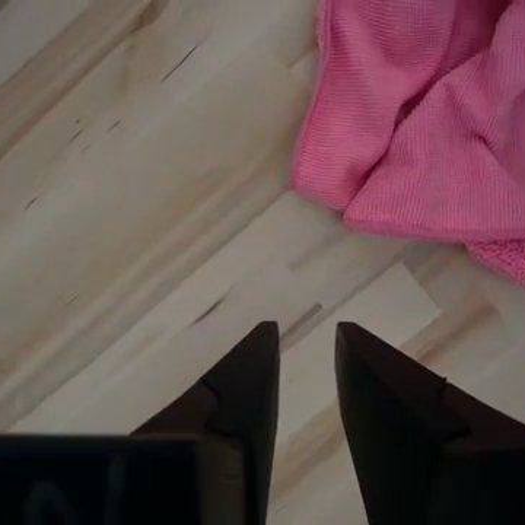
> How much more forward travel do the fingers need to be level with the pink cloth located at (484, 143)?
[A] 0.146 m
[B] 0.086 m
[A]
> Find the left/right offset of the pink cloth located at (484, 143) relative to the tips of the gripper.
[A] right 0.098 m
[B] left 0.098 m
[A]
> How big a vertical shift, in the end effector's frame, aims the gripper at the pink cloth located at (484, 143)?
[A] up 0.033 m
[B] down 0.033 m
[A]
